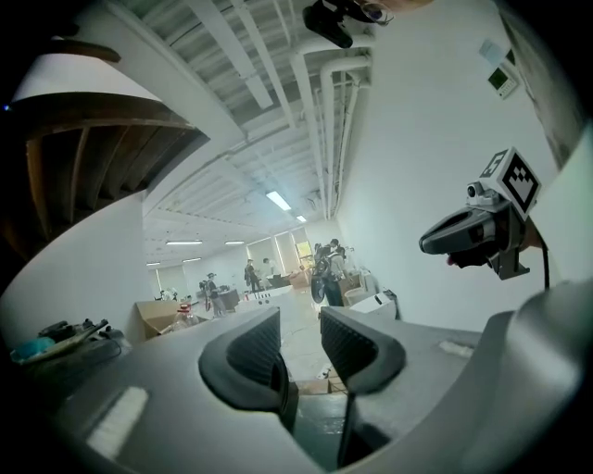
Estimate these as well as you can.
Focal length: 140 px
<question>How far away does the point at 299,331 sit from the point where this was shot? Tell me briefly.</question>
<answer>Maybe 2.35 metres.</answer>
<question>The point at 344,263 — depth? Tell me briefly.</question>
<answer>Looks like 2.33 metres.</answer>
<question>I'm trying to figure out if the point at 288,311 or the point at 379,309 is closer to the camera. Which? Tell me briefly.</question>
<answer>Closer: the point at 379,309</answer>
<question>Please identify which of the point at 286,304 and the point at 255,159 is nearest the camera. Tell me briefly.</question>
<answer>The point at 255,159 sits closer.</answer>
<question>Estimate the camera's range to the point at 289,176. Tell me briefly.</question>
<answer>Close to 2.41 metres.</answer>
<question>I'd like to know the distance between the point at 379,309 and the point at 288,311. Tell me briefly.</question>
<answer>I get 2.25 metres.</answer>
